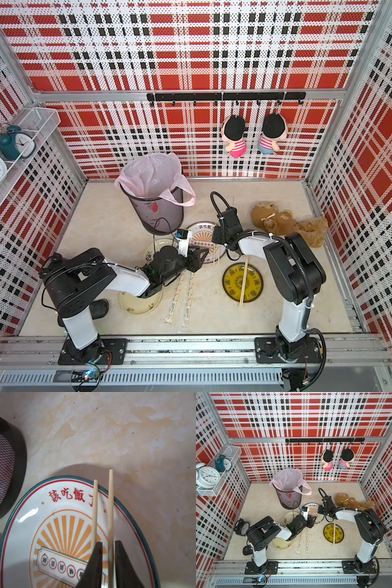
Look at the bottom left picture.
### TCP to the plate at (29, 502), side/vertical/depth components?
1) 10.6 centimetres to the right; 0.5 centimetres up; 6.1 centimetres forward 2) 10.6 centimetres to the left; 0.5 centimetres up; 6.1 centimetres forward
2

